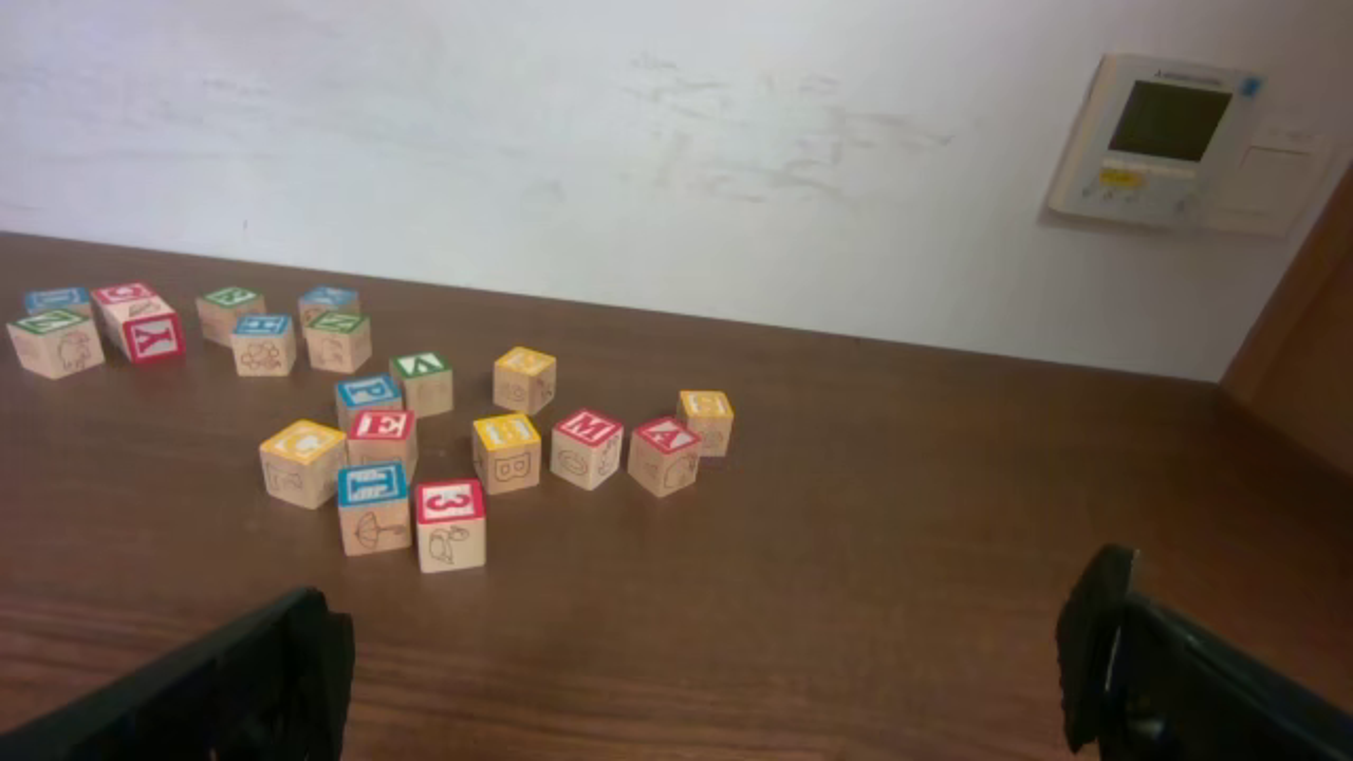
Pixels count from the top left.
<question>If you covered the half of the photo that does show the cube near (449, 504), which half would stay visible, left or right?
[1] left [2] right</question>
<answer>2</answer>
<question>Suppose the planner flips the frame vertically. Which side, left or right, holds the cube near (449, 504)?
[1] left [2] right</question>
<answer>1</answer>
